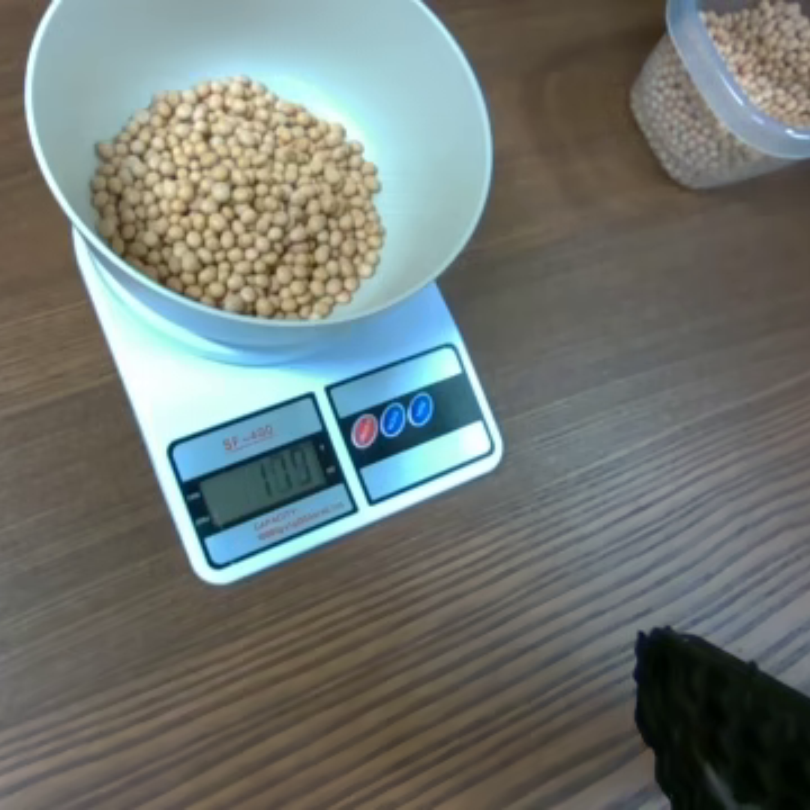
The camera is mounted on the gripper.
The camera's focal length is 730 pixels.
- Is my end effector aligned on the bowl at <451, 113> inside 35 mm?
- no
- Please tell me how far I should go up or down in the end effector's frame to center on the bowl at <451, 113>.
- 4.9 cm up
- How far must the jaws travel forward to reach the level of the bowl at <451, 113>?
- 24.5 cm
